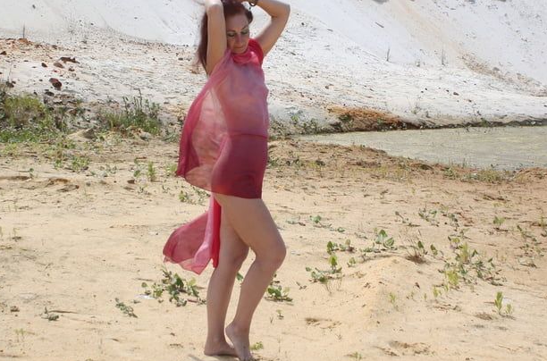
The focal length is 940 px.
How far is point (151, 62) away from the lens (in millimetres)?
15440

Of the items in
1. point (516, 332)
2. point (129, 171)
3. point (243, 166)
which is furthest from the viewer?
point (129, 171)

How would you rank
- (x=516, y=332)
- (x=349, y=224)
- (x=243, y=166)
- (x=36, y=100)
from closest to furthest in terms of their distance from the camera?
(x=243, y=166) → (x=516, y=332) → (x=349, y=224) → (x=36, y=100)

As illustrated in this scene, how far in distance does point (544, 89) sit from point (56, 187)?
16.5 m

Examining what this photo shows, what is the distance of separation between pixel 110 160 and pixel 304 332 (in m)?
4.97

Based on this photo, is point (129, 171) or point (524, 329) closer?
point (524, 329)

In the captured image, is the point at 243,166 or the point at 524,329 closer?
the point at 243,166

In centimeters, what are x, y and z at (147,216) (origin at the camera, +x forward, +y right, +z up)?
(695, -92, -27)

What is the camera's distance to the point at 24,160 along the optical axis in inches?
349

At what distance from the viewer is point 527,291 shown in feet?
19.5

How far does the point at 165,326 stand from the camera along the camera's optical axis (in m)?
4.69

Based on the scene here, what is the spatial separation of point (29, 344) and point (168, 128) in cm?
845

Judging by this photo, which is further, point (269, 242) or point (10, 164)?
point (10, 164)

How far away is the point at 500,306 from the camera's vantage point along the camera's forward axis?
17.8 ft

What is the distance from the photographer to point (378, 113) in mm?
15665

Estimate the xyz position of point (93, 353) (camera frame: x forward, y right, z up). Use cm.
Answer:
(417, -79, -76)

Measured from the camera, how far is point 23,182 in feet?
25.3

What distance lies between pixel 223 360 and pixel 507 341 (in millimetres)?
1564

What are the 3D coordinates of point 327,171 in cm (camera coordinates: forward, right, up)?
(997, 57, 10)

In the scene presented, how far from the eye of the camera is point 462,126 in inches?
639

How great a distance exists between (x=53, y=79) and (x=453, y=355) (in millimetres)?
9447

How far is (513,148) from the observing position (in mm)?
13787

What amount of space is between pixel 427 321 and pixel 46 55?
34.2ft
